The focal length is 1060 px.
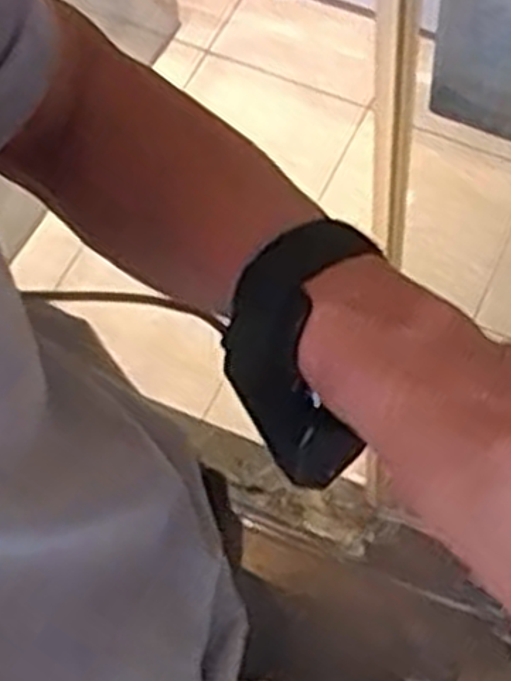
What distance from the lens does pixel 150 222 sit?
16.89 inches

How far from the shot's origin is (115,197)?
1.421 feet

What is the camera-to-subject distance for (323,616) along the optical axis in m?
1.324

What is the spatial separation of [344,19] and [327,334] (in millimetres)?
1337

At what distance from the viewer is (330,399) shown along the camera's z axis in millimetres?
376

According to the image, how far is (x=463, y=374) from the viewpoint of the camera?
0.345 metres

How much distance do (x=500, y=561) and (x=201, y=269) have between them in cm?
16.7

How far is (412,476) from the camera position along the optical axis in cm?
34.9

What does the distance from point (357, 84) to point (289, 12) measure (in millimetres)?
157

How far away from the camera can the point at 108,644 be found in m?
0.395

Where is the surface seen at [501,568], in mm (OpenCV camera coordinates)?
(77, 71, 329)

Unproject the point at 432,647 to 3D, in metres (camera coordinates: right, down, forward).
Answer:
(0.217, 0.374, 1.298)

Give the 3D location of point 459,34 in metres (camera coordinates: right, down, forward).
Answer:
(0.100, -0.150, 0.506)

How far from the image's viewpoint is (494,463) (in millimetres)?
321

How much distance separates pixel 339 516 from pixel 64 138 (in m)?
0.979

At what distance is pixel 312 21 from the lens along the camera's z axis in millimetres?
1623
